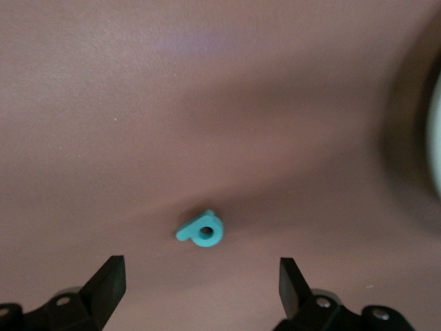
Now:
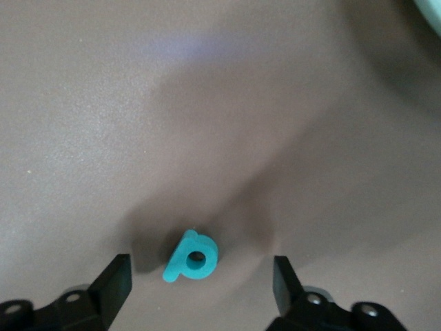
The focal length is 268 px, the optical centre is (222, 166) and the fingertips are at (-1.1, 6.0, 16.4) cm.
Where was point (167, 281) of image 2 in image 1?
[179, 244]
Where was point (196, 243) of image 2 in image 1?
[208, 221]
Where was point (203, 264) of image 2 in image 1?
[210, 236]
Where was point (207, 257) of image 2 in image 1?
[215, 232]
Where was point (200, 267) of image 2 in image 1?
[207, 238]
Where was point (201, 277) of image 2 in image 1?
[207, 245]
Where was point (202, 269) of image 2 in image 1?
[209, 240]
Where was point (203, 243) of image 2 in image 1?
[214, 222]
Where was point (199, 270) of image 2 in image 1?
[206, 240]
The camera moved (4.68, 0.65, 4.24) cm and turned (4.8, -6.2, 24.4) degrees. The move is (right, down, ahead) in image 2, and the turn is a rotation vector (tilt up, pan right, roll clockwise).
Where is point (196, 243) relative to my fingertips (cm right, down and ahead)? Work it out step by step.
Match in image 1: (208, 221)
Lens distortion: small
Without the rotation = (208, 221) rotated by (-4.8, 6.2, -24.4) degrees = (266, 239)
Parallax in x = 266 − 196 = 70 px
Pixels from centre = 266 − 222 = 44 px
Depth = (focal length × move right − pixels from centre × move ahead) ÷ parallax = (268 × 4.68 − 44 × 4.24) ÷ 70 = (1254.24 − 186.56) ÷ 70 = 1067.68 ÷ 70 = 15.3 cm
Right of the camera = (x − centre x) × depth ÷ focal length = (196 − 222) × 15.3 ÷ 268 = -1.5 cm
Down from the camera = (y − centre y) × depth ÷ focal length = (243 − 166) × 15.3 ÷ 268 = 4.4 cm
From the fingertips = (right, down, depth) − fingertips = (-1.5, 4.4, 15.3) − (-1.1, 6.0, 16.4) = (-0.4, -1.6, -1.1) cm
Between the fingers? maybe
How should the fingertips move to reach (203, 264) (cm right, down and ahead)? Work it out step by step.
Match in image 1: (210, 236)
Lens distortion: small
Without the rotation = (210, 236) rotated by (-4.8, 6.2, -24.4) degrees = (274, 253)
Parallax in x = 274 − 203 = 71 px
Pixels from centre = 274 − 222 = 52 px
Depth = (focal length × move right − pixels from centre × move ahead) ÷ parallax = (268 × 4.68 − 52 × 4.24) ÷ 71 = (1254.24 − 220.48) ÷ 71 = 1033.76 ÷ 71 = 14.6 cm
Right of the camera = (x − centre x) × depth ÷ focal length = (203 − 222) × 14.6 ÷ 268 = -1.0 cm
Down from the camera = (y − centre y) × depth ÷ focal length = (264 − 166) × 14.6 ÷ 268 = 5.3 cm
From the fingertips = (right, down, depth) − fingertips = (-1.0, 5.3, 14.6) − (-1.1, 6.0, 16.4) = (0.1, -0.7, -1.8) cm
Between the fingers? yes
